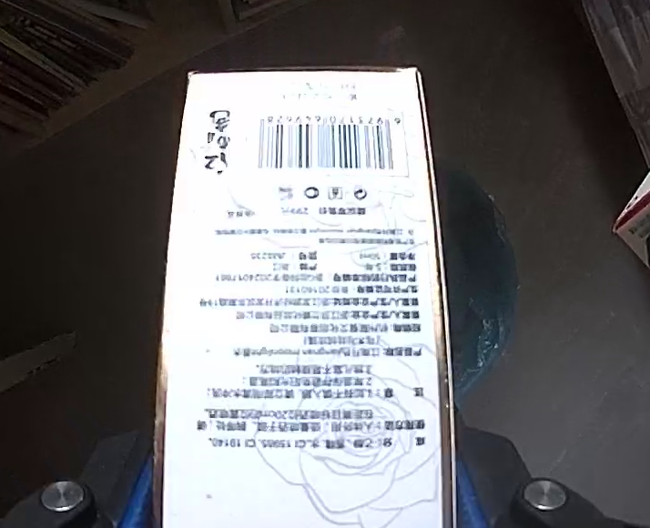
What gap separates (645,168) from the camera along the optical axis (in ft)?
2.441

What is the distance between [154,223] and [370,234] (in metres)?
0.642

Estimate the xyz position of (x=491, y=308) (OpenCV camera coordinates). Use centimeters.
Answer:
(14.6, 3.8, 47.7)

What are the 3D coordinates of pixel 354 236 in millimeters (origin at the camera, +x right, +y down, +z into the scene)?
(5, -5, 93)

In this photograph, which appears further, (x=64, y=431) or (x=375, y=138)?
(x=64, y=431)

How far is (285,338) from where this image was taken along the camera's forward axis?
8.7 cm

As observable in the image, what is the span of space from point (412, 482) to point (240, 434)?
0.027 m

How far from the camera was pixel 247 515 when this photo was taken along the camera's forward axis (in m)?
0.076

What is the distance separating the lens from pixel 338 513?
77mm

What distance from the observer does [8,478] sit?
67.7cm

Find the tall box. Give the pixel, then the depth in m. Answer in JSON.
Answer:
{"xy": [302, 363], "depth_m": 0.085}

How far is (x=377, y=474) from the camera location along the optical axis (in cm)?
7.9

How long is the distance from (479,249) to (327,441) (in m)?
0.439

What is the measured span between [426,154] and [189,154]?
1.69 inches

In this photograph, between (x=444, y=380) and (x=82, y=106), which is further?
(x=82, y=106)

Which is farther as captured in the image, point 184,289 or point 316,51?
point 316,51

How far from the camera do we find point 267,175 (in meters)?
0.097

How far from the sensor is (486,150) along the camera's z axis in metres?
0.723
